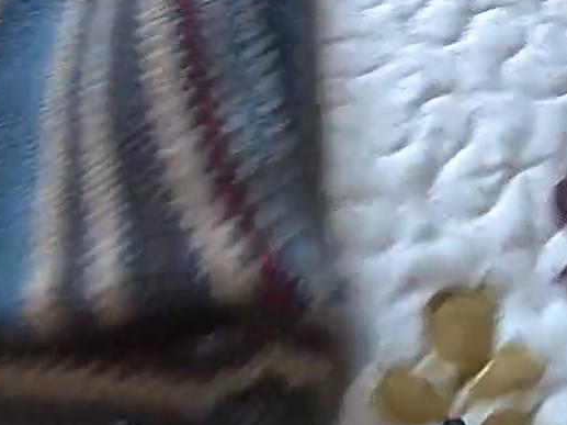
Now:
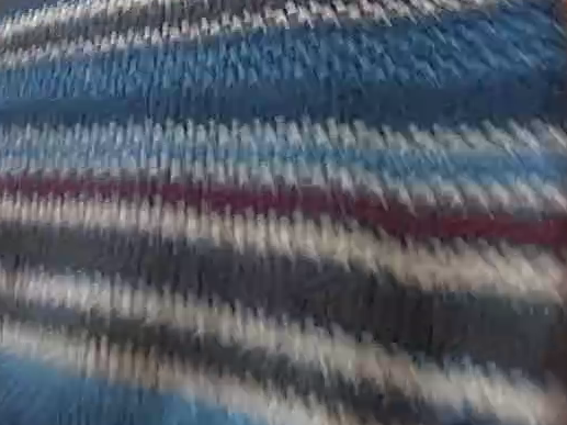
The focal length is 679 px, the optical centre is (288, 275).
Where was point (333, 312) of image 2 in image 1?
out of view
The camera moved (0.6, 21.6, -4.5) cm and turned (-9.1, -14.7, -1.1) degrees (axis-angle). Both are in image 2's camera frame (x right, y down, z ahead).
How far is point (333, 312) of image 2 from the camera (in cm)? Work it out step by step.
Same point in image 1: out of view, so can't triangulate
Estimated depth ≈ 15.9 cm
